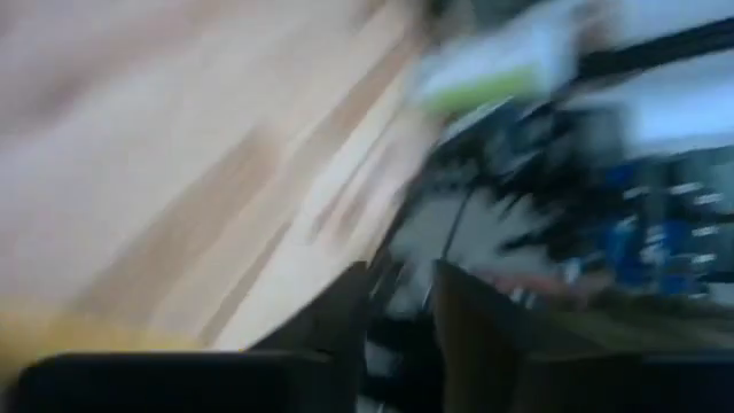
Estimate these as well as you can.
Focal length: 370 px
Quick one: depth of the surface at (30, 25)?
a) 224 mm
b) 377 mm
a) 224 mm
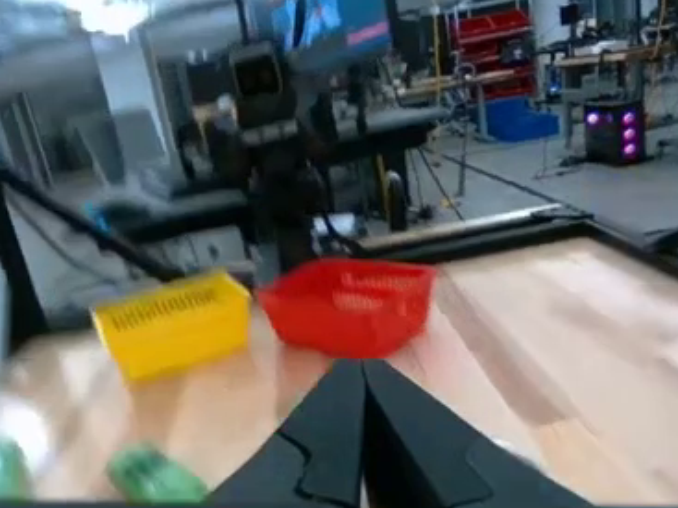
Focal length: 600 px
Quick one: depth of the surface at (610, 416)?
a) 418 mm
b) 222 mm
a) 418 mm
